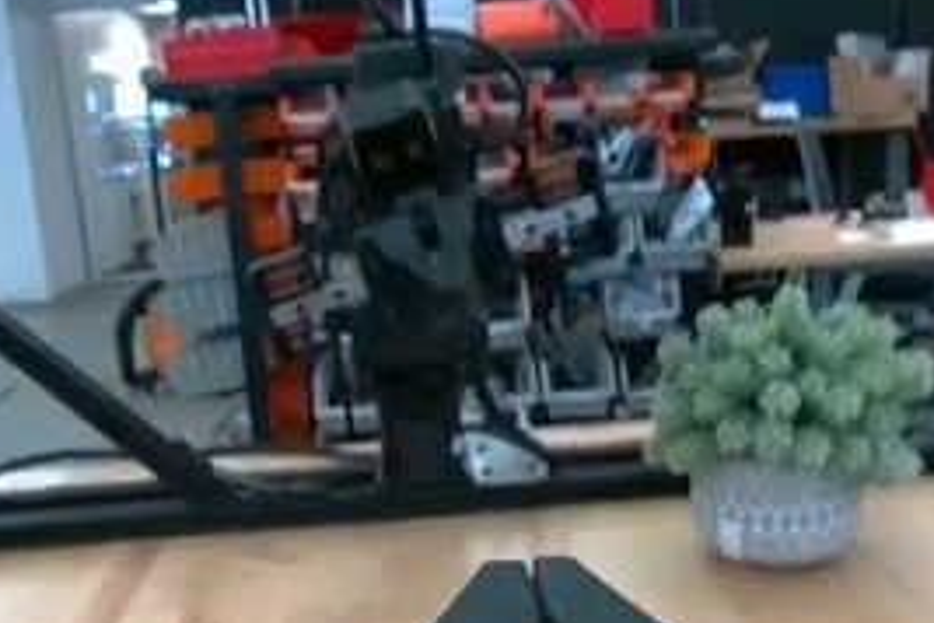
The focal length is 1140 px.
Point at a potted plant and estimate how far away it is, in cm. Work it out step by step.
Position in the image: (795, 386)
Edge pixels: (767, 565), (806, 294)
Size in pixels = √((806 - 767)² + (565 - 294)²) = 274 px
Physical size ≈ 14.5 cm
Depth = focal length · physical size / size in pixels = 1140 · 14.5 / 274 = 60.3 cm
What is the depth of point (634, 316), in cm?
221.9
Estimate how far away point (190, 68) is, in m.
2.407
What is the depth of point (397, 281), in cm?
54.7
